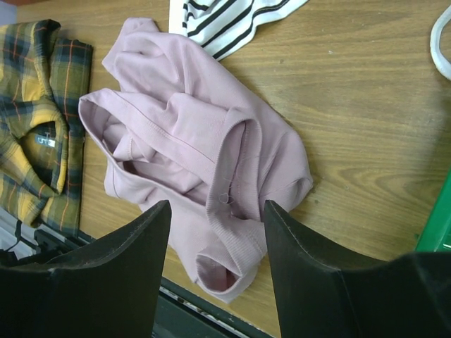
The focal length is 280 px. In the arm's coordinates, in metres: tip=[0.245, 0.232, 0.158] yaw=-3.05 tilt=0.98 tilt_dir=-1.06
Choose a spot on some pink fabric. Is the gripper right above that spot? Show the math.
Pink fabric: pixel (187, 137)
Spot straight below the gripper: (284, 191)
Gap right in the image ≈ -0.107 m
Gap up in the image ≈ 0.054 m
Image right, in the arm's axes = (cos(yaw), sin(yaw)) = (cos(-3.05), sin(-3.05)) = (-0.996, -0.091)
Image up, in the arm's axes = (-sin(yaw), cos(yaw)) = (0.091, -0.996)
Move = gap right · image right + gap up · image up = -0.107 · (-0.996, -0.091) + 0.054 · (0.091, -0.996) = (0.111, -0.044) m
New position = tip + move = (0.245, 0.232) + (0.111, -0.044) = (0.356, 0.188) m
Distance to move = √(0.111² + (-0.044)²) = 0.119 m
Lined up (within 0.02 m)? 0.119 ≥ 0.02, so no
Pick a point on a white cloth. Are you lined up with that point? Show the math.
White cloth: pixel (221, 24)
Spot straight below the gripper: (284, 191)
Gap right in the image ≈ -0.069 m
Gap up in the image ≈ 0.169 m
Image right, in the arm's axes = (cos(yaw), sin(yaw)) = (cos(-3.05), sin(-3.05)) = (-0.996, -0.091)
Image up, in the arm's axes = (-sin(yaw), cos(yaw)) = (0.091, -0.996)
Move = gap right · image right + gap up · image up = -0.069 · (-0.996, -0.091) + 0.169 · (0.091, -0.996) = (0.084, -0.162) m
New position = tip + move = (0.245, 0.232) + (0.084, -0.162) = (0.329, 0.070) m
Distance to move = √(0.084² + (-0.162)²) = 0.182 m
Lined up (within 0.02 m)? 0.182 ≥ 0.02, so no
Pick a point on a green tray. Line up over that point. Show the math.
Green tray: pixel (435, 235)
Spot straight below the gripper: (284, 191)
Gap right in the image ≈ 0.104 m
Gap up in the image ≈ -0.022 m
Image right, in the arm's axes = (cos(yaw), sin(yaw)) = (cos(-3.05), sin(-3.05)) = (-0.996, -0.091)
Image up, in the arm's axes = (-sin(yaw), cos(yaw)) = (0.091, -0.996)
Move = gap right · image right + gap up · image up = 0.104 · (-0.996, -0.091) + (-0.022) · (0.091, -0.996) = (-0.106, 0.012) m
New position = tip + move = (0.245, 0.232) + (-0.106, 0.012) = (0.139, 0.244) m
Distance to move = √((-0.106)² + 0.012²) = 0.107 m
Lined up before the move (within 0.02 m)? 0.107 ≥ 0.02, so no
